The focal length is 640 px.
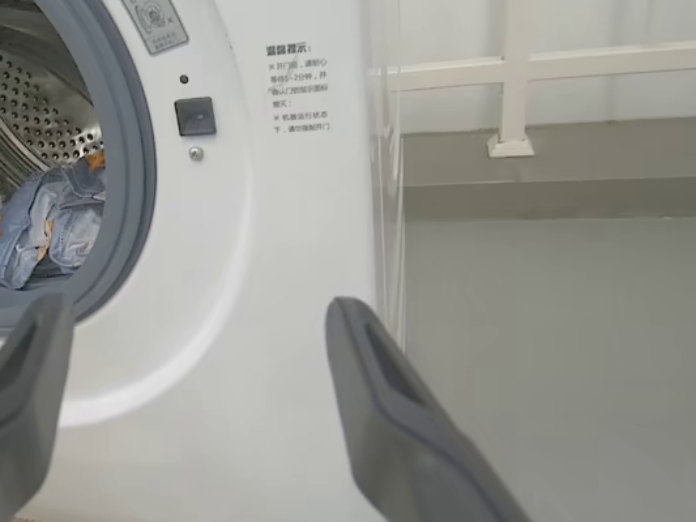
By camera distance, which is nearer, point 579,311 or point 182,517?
point 182,517

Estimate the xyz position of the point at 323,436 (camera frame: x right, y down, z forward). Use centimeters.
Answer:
(-1.8, 12.0, 44.7)

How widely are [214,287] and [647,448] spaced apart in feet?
1.847

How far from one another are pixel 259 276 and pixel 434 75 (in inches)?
39.10

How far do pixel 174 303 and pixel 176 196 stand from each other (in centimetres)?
8.1

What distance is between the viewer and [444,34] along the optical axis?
1264 mm

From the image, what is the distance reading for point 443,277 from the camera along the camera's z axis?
43.10 inches

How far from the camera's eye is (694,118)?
1367 mm

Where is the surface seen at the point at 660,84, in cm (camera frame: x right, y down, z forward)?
(55.4, -32.5, 133.6)

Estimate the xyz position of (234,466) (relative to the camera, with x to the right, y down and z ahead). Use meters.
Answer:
(-0.085, 0.155, 0.473)

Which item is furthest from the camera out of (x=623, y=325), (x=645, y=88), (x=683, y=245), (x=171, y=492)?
(x=645, y=88)

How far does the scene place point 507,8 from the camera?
120.8 cm

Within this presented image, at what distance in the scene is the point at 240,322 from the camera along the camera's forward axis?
1.329 ft

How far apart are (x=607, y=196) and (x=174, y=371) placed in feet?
3.145

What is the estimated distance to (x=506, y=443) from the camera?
2.558 feet

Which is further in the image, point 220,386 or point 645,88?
point 645,88

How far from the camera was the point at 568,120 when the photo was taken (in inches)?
54.72

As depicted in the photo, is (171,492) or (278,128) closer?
(278,128)

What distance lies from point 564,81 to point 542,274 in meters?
0.458

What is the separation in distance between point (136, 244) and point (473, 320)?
66.4 centimetres

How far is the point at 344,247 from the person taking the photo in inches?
14.62

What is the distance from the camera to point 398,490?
8.1 cm

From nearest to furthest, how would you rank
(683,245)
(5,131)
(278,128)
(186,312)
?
(278,128)
(186,312)
(5,131)
(683,245)
